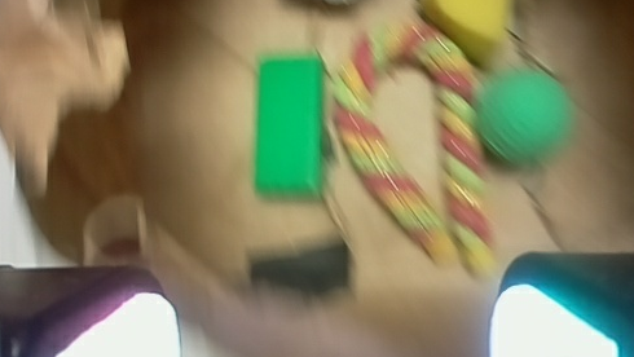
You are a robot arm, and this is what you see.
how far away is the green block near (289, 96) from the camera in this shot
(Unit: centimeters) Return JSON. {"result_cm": 19.1}
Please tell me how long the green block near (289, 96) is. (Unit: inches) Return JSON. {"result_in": 2.5}
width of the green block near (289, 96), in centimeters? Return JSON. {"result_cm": 2.9}
